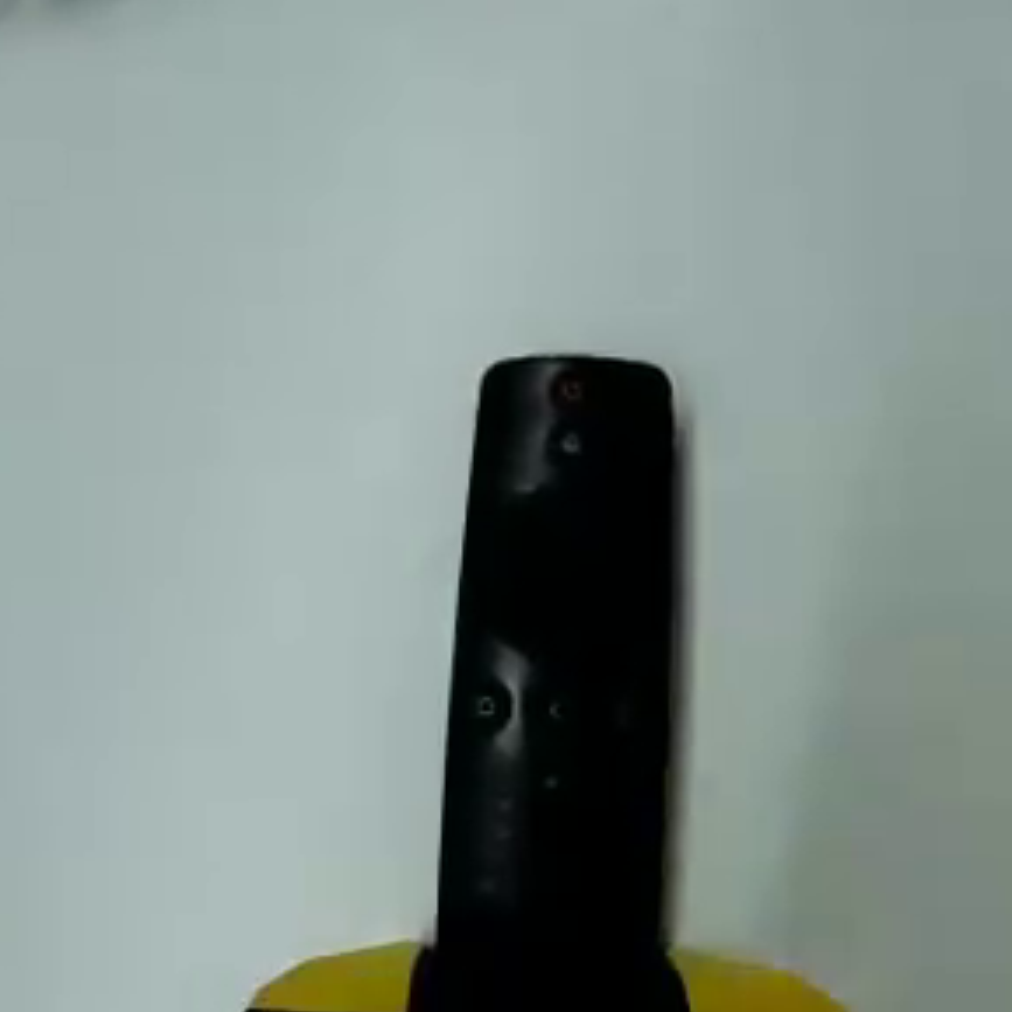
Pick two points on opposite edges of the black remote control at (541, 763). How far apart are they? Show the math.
True size ≈ 3.5 cm
Endpoints: (445, 756), (668, 774)
Apparent size = √((668 - 445)² + (774 - 756)²) = 224 px
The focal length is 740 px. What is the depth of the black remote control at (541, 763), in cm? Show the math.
Distance = focal length · true size / apparent size = 740 · 3.5 / 224 = 11.6 cm
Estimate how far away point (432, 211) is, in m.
0.168
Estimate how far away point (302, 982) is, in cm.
8.8
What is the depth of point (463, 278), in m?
0.162
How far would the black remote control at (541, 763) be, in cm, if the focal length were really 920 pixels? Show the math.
Distance = focal length · true size / apparent size = 920 · 3.5 / 224 = 14.4 cm
